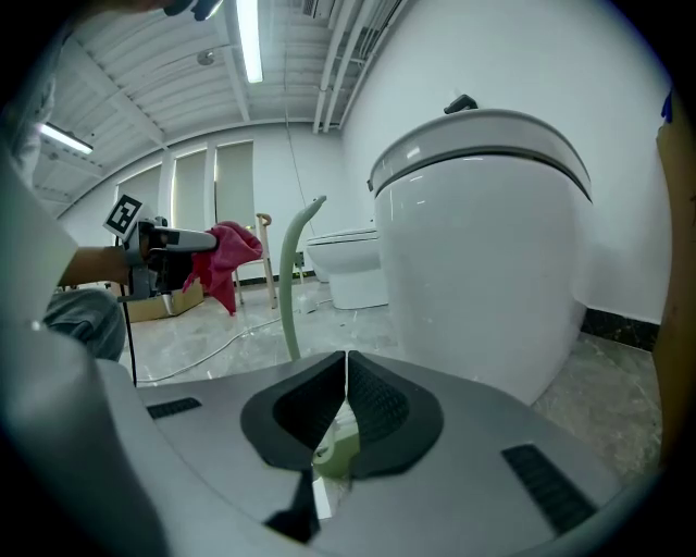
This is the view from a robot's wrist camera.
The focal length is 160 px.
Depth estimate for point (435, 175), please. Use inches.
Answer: 5.4
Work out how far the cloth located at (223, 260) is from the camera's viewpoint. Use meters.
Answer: 0.215
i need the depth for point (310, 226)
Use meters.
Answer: 2.442
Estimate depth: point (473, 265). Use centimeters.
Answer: 13.7
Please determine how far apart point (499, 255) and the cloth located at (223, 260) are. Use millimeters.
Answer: 344
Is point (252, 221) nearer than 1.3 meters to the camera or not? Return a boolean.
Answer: false
